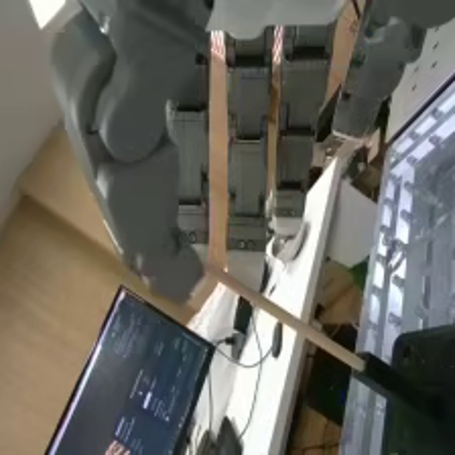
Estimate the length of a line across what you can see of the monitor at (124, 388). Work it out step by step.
True size ~ 32.3 cm
Opposite edges: (84, 371), (190, 418)
Size in pixels = sqrt((190 - 84)**2 + (418 - 371)**2) = 116 px
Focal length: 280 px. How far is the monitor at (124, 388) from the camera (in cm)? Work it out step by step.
Depth = focal length * true size / size in pixels = 280 * 32.3 / 116 = 78.0 cm
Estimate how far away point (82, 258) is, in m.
2.599
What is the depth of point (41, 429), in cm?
222.6
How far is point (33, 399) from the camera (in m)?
2.262
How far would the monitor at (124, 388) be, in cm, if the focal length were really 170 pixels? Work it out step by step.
Depth = focal length * true size / size in pixels = 170 * 32.3 / 116 = 47.3 cm
